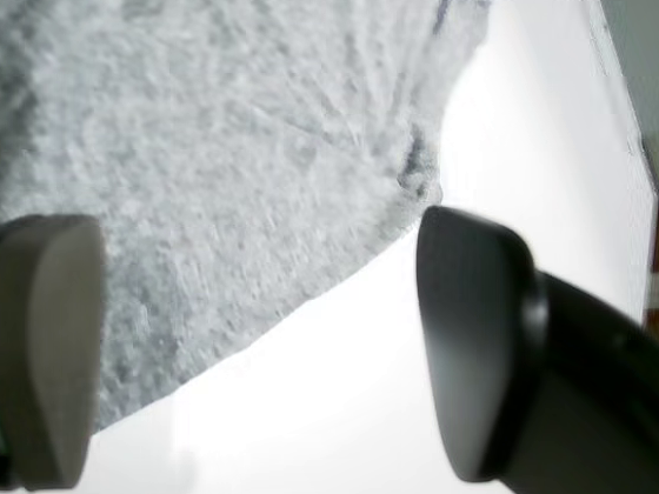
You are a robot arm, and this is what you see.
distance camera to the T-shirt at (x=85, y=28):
16 cm
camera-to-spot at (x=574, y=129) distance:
55 cm
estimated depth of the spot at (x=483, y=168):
38 cm
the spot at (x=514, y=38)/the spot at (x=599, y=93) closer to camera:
The spot at (x=514, y=38)
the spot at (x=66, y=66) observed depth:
16 cm
